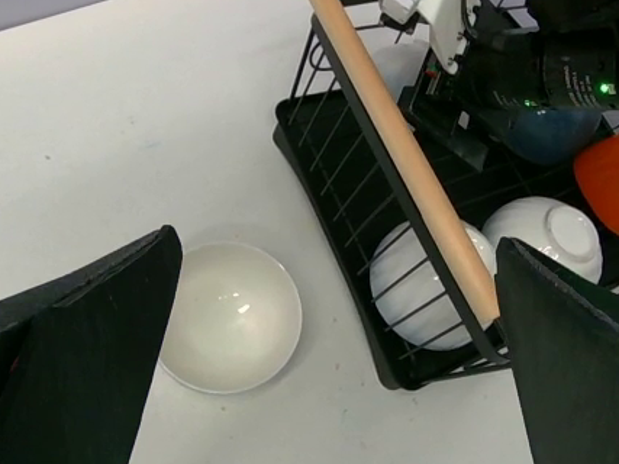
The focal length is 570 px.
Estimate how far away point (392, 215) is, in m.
0.56
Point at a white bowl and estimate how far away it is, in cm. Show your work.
Pixel: (237, 313)
Edge pixels: (218, 392), (253, 248)
Size in the image = √((253 - 218)² + (392 - 248)²) = 148 px
Real size ≈ 11.3 cm
Depth = focal length · real size / size in the image = 570 · 11.3 / 148 = 43.5 cm
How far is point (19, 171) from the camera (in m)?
0.49
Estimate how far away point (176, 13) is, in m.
0.62
